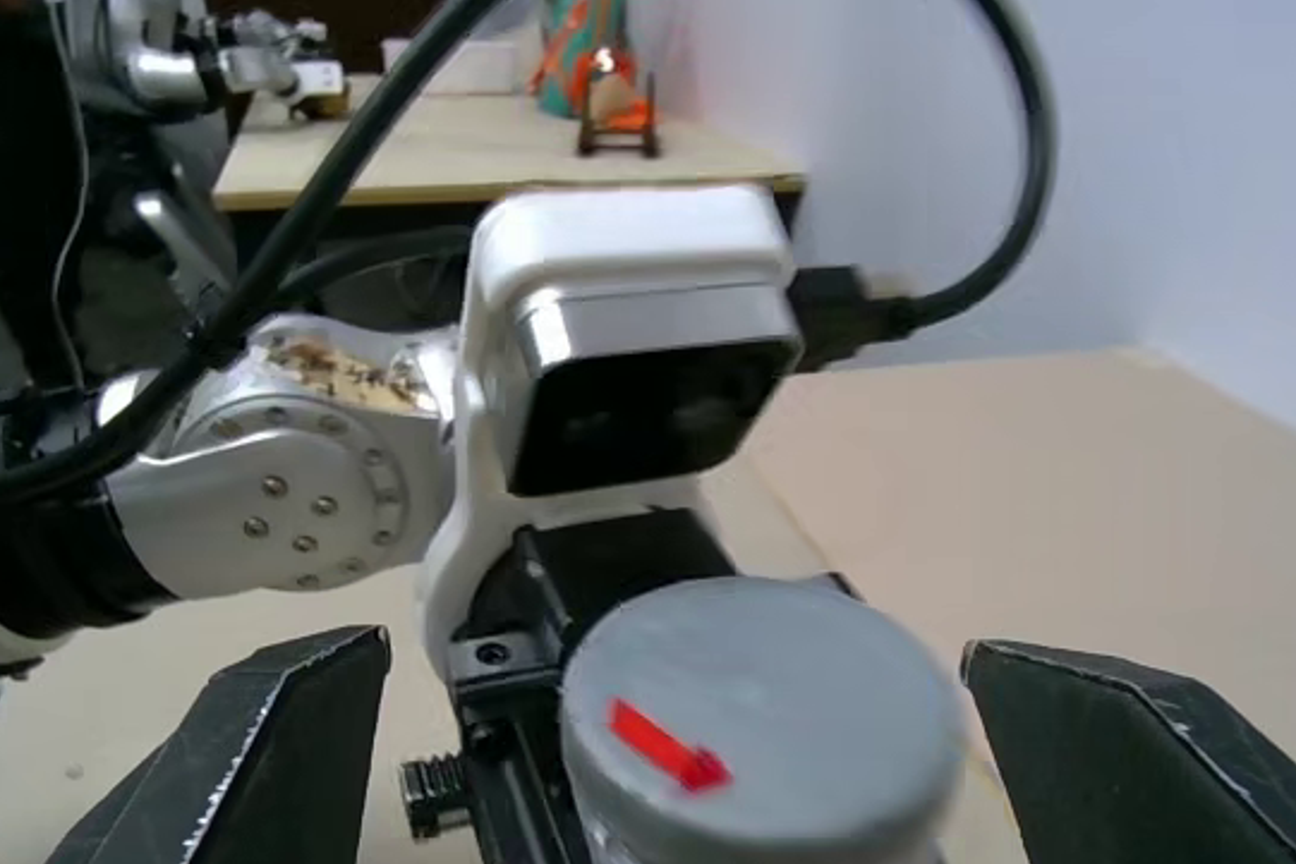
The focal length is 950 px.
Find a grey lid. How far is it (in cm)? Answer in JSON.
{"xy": [820, 702], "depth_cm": 10.4}
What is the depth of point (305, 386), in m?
0.210
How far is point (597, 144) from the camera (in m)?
1.407
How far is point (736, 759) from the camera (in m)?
0.097
